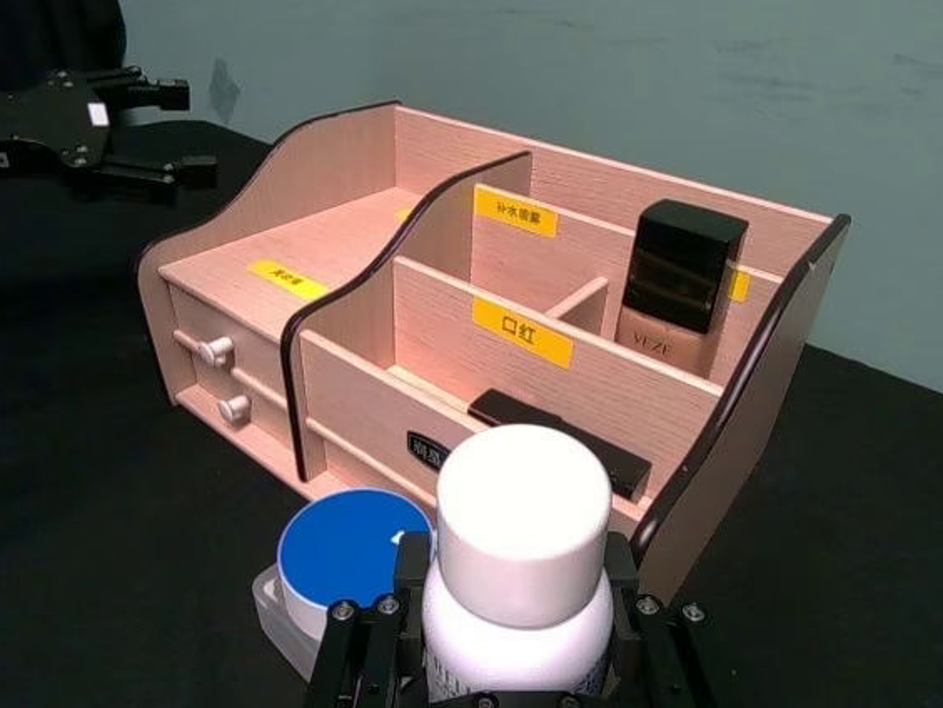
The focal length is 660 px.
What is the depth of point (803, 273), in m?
0.242
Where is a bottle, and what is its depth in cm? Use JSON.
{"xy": [685, 251], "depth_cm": 25.3}
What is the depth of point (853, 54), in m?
0.389
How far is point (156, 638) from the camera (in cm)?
25.7
